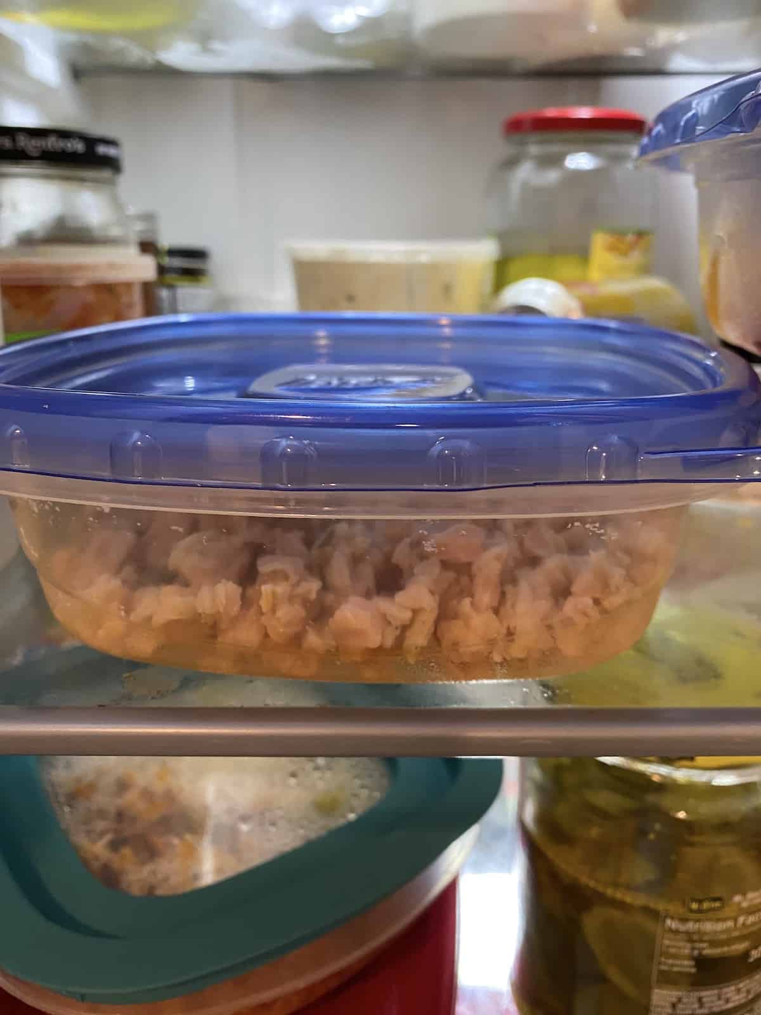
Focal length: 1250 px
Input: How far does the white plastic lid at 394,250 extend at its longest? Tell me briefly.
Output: Around 109 mm, longest side.
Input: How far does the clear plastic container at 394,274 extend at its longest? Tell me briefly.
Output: Around 103 mm, longest side.
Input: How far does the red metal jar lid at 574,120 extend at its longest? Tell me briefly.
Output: Around 77 mm, longest side.
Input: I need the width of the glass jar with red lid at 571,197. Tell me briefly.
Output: 96 mm, roughly.
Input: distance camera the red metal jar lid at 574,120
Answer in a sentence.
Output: The camera is 671 mm from the red metal jar lid at 574,120.
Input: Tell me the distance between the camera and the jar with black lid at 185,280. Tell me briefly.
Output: Approximately 737 mm.
